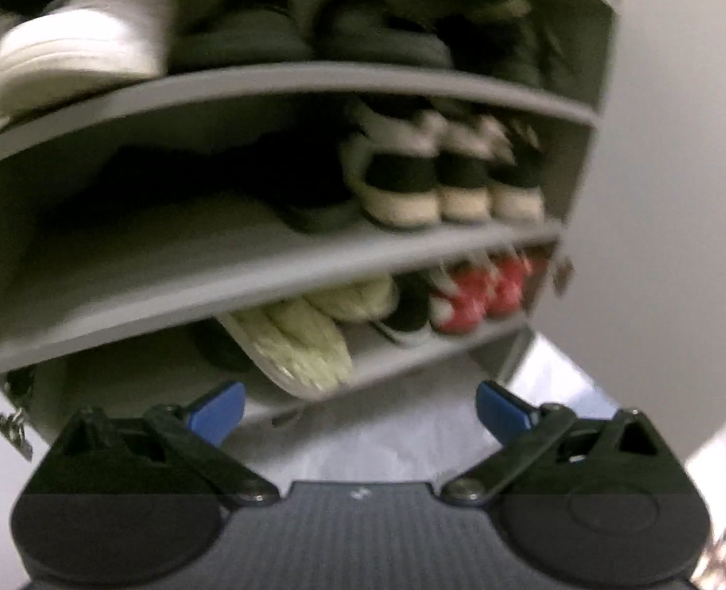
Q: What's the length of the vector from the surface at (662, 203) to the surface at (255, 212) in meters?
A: 0.48
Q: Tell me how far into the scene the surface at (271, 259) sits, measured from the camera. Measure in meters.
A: 0.32
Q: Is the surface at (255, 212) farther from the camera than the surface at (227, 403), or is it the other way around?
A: surface at (255, 212)
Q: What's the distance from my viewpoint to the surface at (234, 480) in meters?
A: 0.06
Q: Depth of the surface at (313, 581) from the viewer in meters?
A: 0.04
